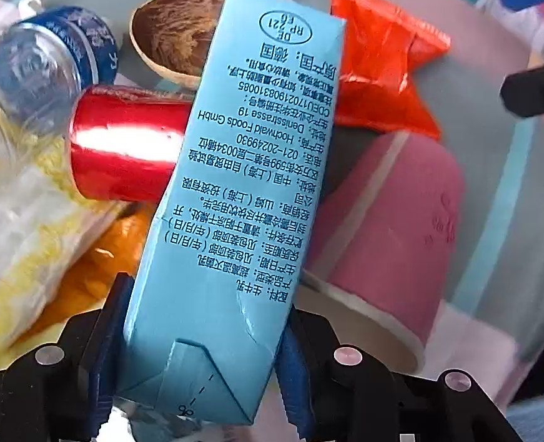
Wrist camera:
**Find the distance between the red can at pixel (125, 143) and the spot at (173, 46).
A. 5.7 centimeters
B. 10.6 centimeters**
B. 10.6 centimeters

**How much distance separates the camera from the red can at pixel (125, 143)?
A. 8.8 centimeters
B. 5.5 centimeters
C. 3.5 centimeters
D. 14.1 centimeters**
D. 14.1 centimeters

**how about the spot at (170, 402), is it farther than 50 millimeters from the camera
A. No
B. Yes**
B. Yes

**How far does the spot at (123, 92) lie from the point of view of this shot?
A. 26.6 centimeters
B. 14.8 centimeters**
B. 14.8 centimeters

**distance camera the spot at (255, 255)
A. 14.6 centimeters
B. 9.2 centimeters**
B. 9.2 centimeters

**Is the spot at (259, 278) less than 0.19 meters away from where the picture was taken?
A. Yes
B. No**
A. Yes

